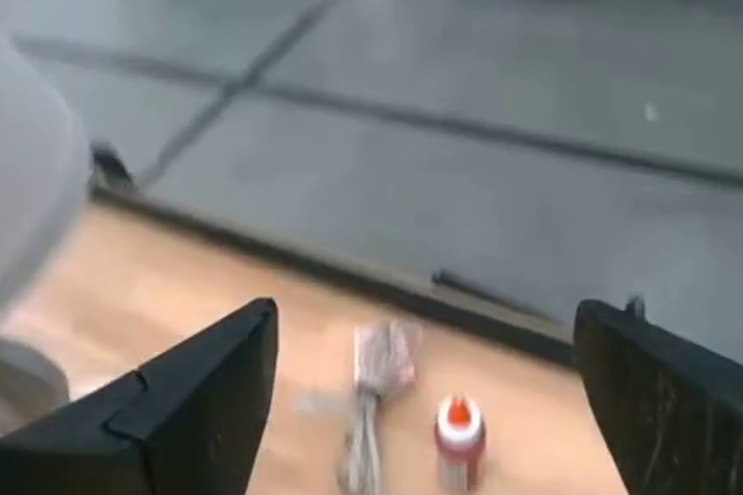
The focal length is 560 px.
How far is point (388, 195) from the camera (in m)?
1.76
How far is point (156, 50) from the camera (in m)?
2.61
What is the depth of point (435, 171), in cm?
180.3
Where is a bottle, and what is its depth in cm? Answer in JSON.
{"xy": [461, 425], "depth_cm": 35.6}
